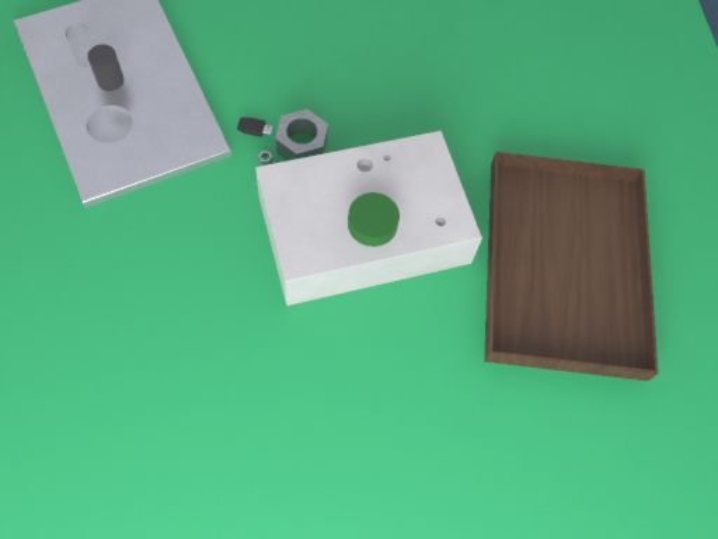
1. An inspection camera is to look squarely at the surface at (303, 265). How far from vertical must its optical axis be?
Approx. 0 deg.
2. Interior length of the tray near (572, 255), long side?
Approx. 0.17 m.
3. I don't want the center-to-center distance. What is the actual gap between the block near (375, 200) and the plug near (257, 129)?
Approx. 0.05 m.
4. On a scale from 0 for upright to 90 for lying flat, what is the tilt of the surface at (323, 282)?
Approx. 0 deg.
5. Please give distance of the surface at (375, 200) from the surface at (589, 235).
Approx. 0.18 m.
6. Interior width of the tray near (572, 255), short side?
Approx. 0.12 m.
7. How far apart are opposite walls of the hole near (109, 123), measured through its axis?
Approx. 0.04 m.
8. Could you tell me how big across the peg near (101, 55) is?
Approx. 0.02 m.
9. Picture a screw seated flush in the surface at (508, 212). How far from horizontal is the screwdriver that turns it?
Approx. 90 deg.
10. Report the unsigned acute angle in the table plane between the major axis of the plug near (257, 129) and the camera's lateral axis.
Approx. 12 deg.
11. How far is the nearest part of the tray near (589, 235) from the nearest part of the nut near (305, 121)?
Approx. 0.14 m.
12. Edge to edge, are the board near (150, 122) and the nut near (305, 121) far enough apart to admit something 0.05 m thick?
No.
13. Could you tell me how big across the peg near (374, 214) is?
Approx. 0.04 m.
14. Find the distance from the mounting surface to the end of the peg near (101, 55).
Approx. 0.03 m.
